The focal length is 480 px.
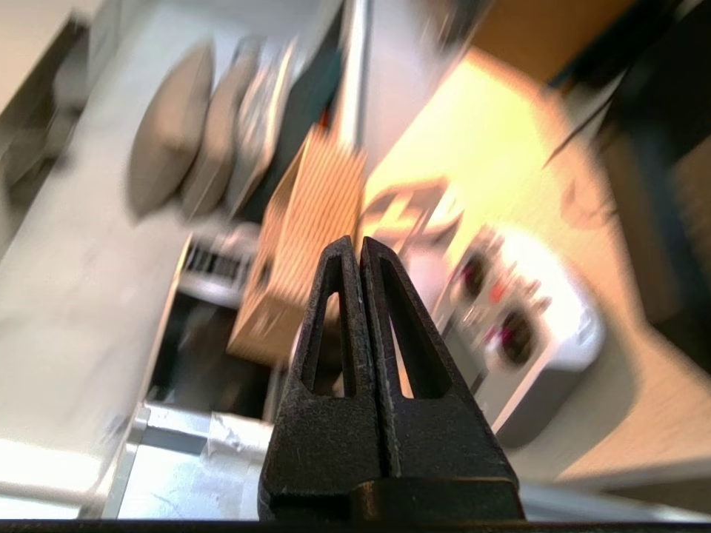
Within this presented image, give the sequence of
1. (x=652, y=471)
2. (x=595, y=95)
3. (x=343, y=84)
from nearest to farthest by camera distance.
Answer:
(x=652, y=471) → (x=595, y=95) → (x=343, y=84)

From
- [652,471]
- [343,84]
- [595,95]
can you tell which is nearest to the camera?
[652,471]

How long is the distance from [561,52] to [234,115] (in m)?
1.156

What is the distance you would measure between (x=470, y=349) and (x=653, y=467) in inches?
6.19

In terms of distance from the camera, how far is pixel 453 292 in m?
0.488

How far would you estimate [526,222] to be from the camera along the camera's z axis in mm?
529

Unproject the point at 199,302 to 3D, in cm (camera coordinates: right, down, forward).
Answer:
(-33.7, 7.8, 100.3)

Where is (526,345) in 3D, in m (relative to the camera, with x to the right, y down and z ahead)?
(0.131, 0.061, 0.380)

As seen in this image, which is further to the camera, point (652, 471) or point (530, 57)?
point (530, 57)

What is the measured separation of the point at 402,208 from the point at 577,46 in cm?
30.8

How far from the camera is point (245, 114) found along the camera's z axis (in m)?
1.446

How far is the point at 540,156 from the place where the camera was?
1.775 ft

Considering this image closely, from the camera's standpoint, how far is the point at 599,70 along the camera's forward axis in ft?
1.527

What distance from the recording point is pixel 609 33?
449 mm

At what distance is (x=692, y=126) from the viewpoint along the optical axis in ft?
1.249

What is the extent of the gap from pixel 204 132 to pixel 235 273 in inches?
19.76

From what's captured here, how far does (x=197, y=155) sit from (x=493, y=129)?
38.50 inches

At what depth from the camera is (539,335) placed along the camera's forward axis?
0.372 meters

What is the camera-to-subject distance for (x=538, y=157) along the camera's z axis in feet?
1.780

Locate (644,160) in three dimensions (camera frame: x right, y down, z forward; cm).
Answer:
(22.6, -8.3, 39.1)

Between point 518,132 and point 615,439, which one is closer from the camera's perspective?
point 615,439

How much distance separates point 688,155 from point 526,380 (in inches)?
8.06
